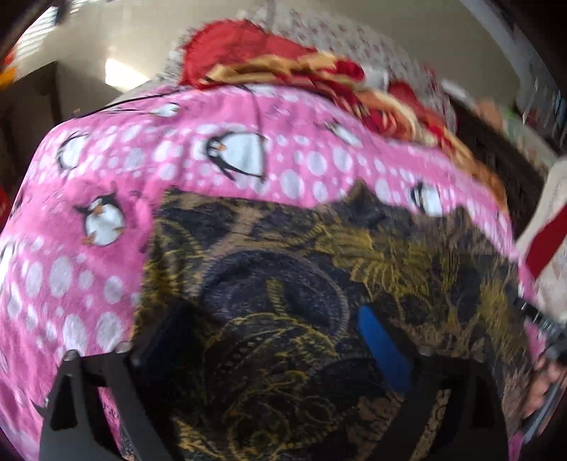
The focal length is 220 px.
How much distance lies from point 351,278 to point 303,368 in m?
0.060

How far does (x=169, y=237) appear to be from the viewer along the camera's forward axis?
0.114m

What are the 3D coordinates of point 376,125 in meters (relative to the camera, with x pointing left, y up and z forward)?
(-0.139, 0.159, 0.240)

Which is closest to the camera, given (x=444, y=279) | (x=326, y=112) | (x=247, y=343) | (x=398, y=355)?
(x=398, y=355)

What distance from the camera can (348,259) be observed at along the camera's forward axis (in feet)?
0.421

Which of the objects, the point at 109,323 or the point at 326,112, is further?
the point at 326,112

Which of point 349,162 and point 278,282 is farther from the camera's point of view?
point 349,162

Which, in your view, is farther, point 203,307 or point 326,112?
point 326,112

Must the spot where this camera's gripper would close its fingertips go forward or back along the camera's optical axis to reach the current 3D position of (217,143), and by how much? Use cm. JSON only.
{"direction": "forward", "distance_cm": 2.2}

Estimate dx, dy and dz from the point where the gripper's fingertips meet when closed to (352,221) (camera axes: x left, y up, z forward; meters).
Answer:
(-0.053, 0.049, 0.009)

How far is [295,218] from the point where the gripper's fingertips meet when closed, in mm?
51

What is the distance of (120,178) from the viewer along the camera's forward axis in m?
0.128

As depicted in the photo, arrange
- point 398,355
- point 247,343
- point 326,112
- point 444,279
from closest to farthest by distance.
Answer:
point 398,355, point 247,343, point 444,279, point 326,112

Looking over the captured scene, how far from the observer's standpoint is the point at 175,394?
76 millimetres

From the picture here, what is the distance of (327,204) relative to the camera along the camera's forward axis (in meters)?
0.147

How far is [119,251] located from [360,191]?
166mm

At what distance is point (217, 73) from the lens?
0.627 feet

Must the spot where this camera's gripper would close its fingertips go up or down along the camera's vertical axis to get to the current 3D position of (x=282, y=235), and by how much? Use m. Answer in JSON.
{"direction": "up", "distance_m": 0.039}

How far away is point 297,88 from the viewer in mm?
226

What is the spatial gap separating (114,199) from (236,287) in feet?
0.353

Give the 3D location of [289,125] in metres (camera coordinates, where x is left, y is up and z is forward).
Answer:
(-0.013, 0.107, 0.178)

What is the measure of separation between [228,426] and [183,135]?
7.80 inches

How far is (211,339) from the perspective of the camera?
0.094 metres

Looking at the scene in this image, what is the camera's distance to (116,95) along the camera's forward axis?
2.497 ft

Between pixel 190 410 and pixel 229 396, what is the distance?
2.1cm

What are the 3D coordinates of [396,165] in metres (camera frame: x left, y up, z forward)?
(-0.121, 0.075, 0.180)

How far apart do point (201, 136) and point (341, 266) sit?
0.468ft
